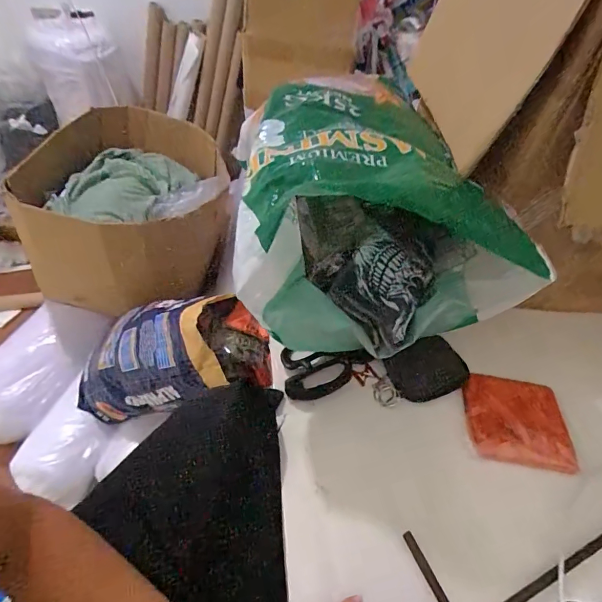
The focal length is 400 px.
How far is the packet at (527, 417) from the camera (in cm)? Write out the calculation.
Endpoints: (470, 375), (578, 470)
Real size ≈ 18.6 cm
Size in pixels = √((578 - 470)² + (470 - 375)²) = 144 px
Distance = focal length × real size / size in pixels = 400 × 18.6 / 144 = 51.7 cm
